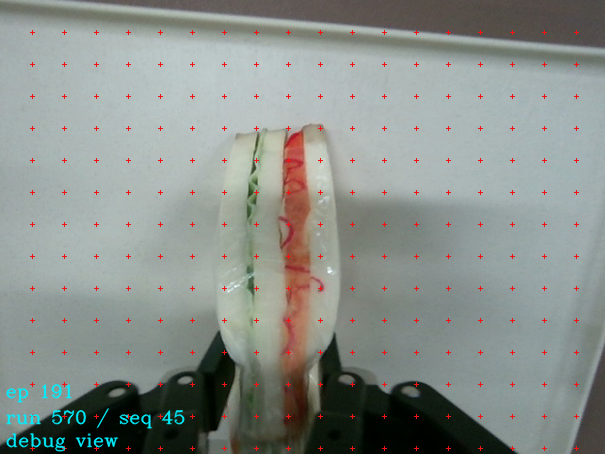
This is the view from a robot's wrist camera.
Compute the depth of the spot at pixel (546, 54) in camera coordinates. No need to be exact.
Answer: 178 millimetres
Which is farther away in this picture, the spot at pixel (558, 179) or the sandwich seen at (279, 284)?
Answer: the spot at pixel (558, 179)
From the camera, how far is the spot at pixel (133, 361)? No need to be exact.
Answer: 220 millimetres
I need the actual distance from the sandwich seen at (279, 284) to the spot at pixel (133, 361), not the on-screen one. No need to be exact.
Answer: 141 millimetres
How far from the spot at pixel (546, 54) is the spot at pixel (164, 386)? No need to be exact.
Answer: 220 millimetres
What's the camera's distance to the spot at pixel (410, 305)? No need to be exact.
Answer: 213 millimetres
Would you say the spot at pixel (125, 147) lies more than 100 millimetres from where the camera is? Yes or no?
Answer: yes
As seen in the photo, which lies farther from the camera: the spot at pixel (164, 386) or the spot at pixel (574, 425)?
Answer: the spot at pixel (574, 425)
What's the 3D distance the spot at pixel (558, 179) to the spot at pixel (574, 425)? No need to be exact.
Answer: 164 millimetres
